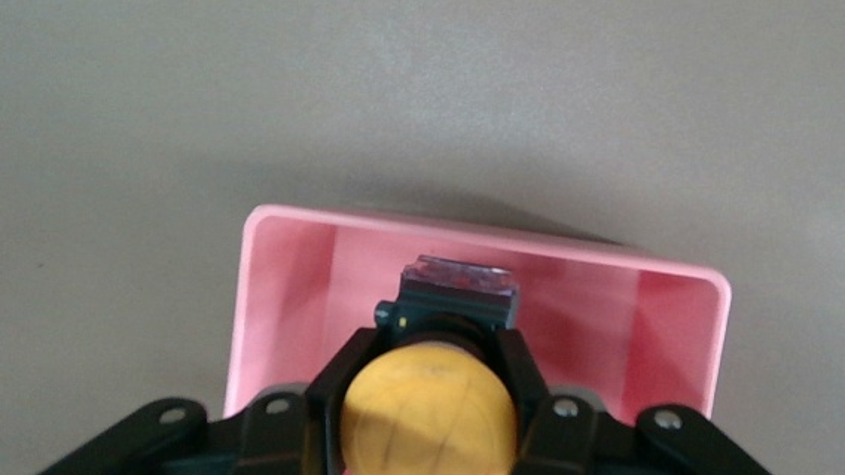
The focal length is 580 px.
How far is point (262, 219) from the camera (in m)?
0.17
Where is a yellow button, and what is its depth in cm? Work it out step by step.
Pixel: (427, 422)
Endpoints: (342, 425), (515, 425)
Apparent size = 515 - 342 = 173 px
True size ~ 3.4 cm
Depth = focal length * true size / apparent size = 580 * 3.4 / 173 = 11.4 cm
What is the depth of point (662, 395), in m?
0.20
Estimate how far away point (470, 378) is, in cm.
11.9
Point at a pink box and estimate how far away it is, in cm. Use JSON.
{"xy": [619, 322], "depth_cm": 23.5}
